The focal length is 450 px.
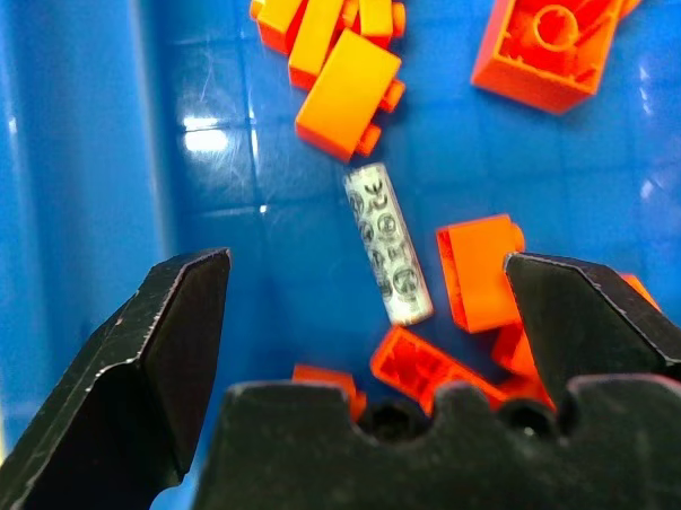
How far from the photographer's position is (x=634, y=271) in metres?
0.143

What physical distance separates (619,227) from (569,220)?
0.67 inches

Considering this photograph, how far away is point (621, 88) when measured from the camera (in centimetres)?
14.4

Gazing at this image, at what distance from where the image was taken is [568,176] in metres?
0.143

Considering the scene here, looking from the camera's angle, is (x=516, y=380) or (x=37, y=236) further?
(x=516, y=380)

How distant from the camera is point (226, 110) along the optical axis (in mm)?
136

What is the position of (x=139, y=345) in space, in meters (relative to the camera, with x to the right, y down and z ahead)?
(-0.028, 0.013, 0.062)

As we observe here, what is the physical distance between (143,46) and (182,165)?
0.114ft

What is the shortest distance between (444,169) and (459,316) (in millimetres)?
46

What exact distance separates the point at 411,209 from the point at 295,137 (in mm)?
43

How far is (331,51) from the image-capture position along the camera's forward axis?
0.415 ft

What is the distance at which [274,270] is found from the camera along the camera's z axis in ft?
0.448

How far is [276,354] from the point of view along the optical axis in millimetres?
135

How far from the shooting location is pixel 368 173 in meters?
0.130

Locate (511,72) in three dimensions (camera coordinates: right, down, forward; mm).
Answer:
(49, -52, 127)

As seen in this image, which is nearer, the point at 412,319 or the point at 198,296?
the point at 198,296

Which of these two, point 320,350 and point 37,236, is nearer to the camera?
point 37,236
